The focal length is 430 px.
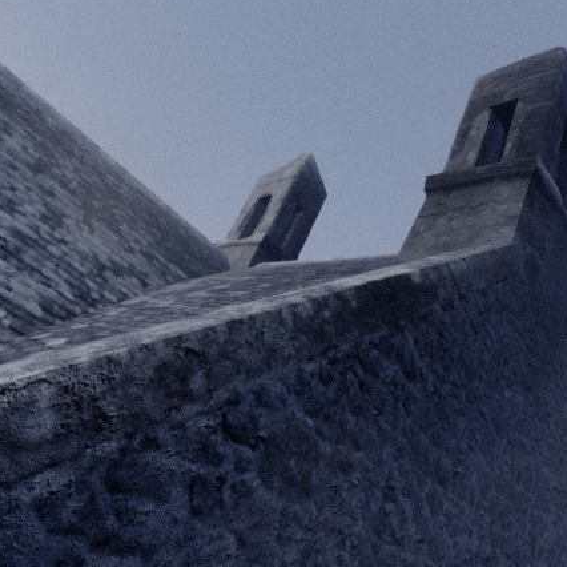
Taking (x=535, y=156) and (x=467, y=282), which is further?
(x=535, y=156)

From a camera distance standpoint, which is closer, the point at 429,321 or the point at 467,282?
the point at 429,321

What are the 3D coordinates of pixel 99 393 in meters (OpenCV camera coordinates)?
(-0.71, 0.42, 1.59)

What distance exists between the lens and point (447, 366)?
3.60 metres

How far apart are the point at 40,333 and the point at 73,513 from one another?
2.66 metres

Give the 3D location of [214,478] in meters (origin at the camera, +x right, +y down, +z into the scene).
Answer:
(-0.32, 0.87, 1.95)

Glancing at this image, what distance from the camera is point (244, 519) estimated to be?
208 cm

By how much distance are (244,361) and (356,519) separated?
138 cm

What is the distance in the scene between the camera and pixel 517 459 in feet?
15.2

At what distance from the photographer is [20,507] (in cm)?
136

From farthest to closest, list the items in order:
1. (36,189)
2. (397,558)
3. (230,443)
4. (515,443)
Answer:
(36,189), (515,443), (397,558), (230,443)

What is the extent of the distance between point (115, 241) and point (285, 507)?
16.2 feet

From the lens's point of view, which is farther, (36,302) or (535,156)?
(535,156)

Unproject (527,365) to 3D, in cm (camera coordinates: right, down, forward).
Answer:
(250, 83, 486)

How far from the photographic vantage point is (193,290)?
5482mm

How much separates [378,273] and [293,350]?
1286 millimetres

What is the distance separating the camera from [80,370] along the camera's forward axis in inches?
61.7

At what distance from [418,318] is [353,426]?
3.26 ft

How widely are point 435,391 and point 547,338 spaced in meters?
2.55

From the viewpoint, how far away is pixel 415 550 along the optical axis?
3.26 m

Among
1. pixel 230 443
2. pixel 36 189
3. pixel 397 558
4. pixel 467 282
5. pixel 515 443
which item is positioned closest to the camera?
pixel 230 443

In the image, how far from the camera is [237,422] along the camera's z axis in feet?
6.68

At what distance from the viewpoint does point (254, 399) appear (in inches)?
83.1
